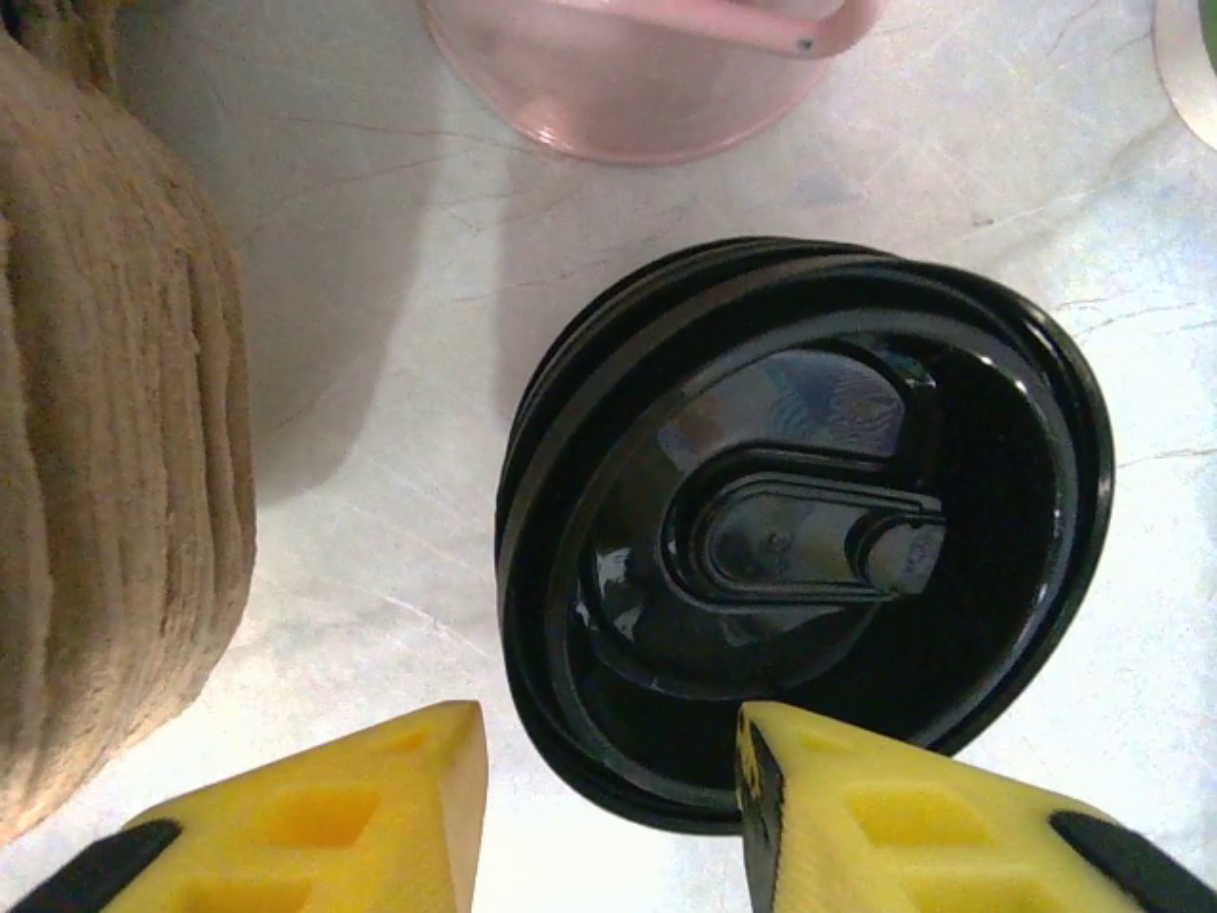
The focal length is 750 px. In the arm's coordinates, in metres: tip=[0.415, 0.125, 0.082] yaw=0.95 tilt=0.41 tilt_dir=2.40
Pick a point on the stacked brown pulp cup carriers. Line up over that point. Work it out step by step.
Stacked brown pulp cup carriers: at (105, 419)
Going straight down, the gripper lands at: (606, 702)
Offset right in the picture ≈ -0.053 m
Offset up in the picture ≈ 0.041 m
Picture right, in the arm's axes = (cos(yaw), sin(yaw)) = (cos(0.95), sin(0.95)) = (0.582, 0.813)
Picture up, in the arm's axes = (-sin(yaw), cos(yaw)) = (-0.813, 0.582)
Move = offset right × picture right + offset up × picture up = -0.053 × (0.582, 0.813) + 0.041 × (-0.813, 0.582) = (-0.064, -0.019) m
Target = tip + move = (0.415, 0.125) + (-0.064, -0.019) = (0.351, 0.106) m
Distance to move = √((-0.064)² + (-0.019)²) = 0.067 m
Lined up before moving (within 0.02 m)? 0.067 ≥ 0.02, so no
